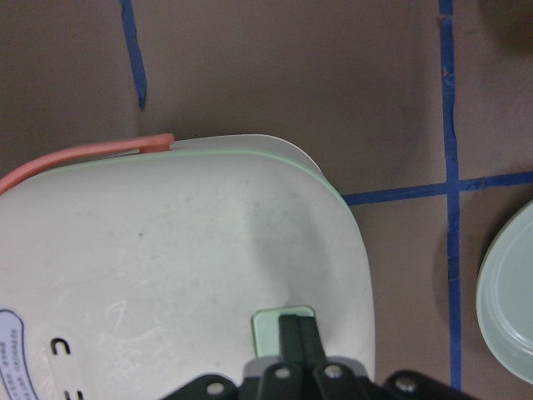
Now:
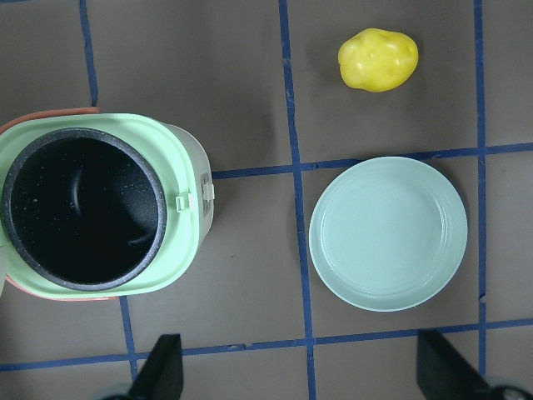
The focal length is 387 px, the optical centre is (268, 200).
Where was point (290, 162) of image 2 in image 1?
[443, 180]
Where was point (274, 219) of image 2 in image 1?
[414, 262]
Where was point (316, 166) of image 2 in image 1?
[485, 183]
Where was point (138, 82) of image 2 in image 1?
[208, 66]
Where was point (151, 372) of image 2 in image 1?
on the gripper
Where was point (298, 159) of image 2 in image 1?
[456, 174]
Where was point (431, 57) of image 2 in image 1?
out of view
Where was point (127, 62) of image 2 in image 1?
[189, 35]
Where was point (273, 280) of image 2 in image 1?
[410, 344]
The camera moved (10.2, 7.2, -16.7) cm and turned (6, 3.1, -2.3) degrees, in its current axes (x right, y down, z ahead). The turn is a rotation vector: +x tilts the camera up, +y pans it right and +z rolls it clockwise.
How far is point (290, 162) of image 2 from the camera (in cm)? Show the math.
In image 1: (443, 180)
Lens distortion: small
Corrected for the turn = (443, 180) rotated by (-6, -3.1, 2.3) degrees = (418, 227)
Disparity in x = 418 − 290 = 128 px
Pixels from centre = 418 − 268 = 150 px
Depth = (focal length × move right − pixels from centre × move ahead) / disparity = (387 × 10.2 − 150 × (-16.7)) / 128 = (3947.4 − (-2505)) / 128 = 6452.4 / 128 = 50.4 cm
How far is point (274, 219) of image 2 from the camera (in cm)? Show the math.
In image 1: (414, 262)
Lens distortion: small
Corrected for the turn = (414, 262) rotated by (-6, -3.1, 2.3) degrees = (390, 308)
Disparity in x = 390 − 274 = 116 px
Pixels from centre = 390 − 268 = 122 px
Depth = (focal length × move right − pixels from centre × move ahead) / disparity = (387 × 10.2 − 122 × (-16.7)) / 116 = (3947.4 − (-2037.4)) / 116 = 5984.8 / 116 = 51.6 cm
